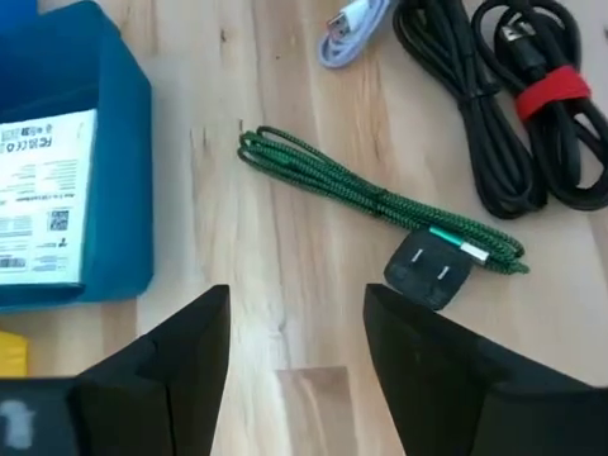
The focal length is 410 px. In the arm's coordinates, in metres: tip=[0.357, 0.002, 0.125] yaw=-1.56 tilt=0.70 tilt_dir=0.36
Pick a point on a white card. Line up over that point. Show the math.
White card: pixel (39, 196)
Going straight down, the gripper lands at: (347, 333)
Offset right in the picture ~ -0.187 m
Offset up in the picture ~ 0.087 m
Picture right, in the arm's axes = (cos(yaw), sin(yaw)) = (cos(-1.56), sin(-1.56)) = (0.011, -1.000)
Picture up, in the arm's axes = (-sin(yaw), cos(yaw)) = (1.000, 0.011)
Move = offset right * picture right + offset up * picture up = -0.187 * (0.011, -1.000) + 0.087 * (1.000, 0.011) = (0.085, 0.188) m
Target = tip + move = (0.357, 0.002) + (0.085, 0.188) = (0.442, 0.190) m
Length of the move = sqrt(0.085**2 + 0.188**2) = 0.206 m
Lined up already (within 0.02 m)? 0.206 >= 0.02, so no
